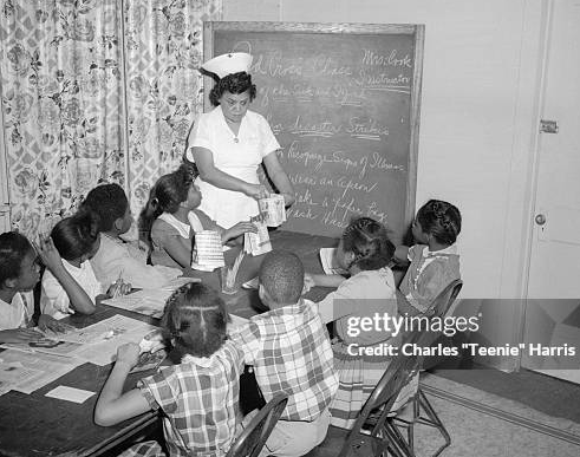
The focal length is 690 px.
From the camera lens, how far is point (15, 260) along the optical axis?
2.51m

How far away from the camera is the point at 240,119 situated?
3.81 metres

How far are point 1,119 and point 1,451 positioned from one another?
1.95 m

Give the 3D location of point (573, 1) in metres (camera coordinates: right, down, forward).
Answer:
(1.37, -1.09, 3.38)

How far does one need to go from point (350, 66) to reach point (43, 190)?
70.7 inches

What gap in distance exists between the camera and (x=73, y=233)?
285cm

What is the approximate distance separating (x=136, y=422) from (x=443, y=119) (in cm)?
258

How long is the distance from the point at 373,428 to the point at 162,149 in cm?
201

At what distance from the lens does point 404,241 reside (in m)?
3.98

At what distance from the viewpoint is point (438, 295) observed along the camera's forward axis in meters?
2.97

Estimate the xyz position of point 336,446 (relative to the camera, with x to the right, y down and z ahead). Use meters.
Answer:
(0.17, 0.79, 2.46)

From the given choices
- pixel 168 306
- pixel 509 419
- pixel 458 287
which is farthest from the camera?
pixel 509 419

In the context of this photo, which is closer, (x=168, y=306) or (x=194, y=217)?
(x=168, y=306)

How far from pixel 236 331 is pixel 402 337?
0.92 metres

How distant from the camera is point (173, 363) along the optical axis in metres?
2.34

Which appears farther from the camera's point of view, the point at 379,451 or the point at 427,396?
the point at 427,396

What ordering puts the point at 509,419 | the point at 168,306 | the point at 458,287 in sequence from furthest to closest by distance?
the point at 509,419
the point at 458,287
the point at 168,306

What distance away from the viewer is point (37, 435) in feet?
6.09

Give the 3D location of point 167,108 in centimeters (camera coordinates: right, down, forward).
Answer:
(-67, -66, 375)

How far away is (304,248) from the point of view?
367cm

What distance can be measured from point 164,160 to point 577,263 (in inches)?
89.0

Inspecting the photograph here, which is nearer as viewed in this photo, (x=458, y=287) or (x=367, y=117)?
(x=458, y=287)

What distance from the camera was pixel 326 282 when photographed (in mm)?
3029
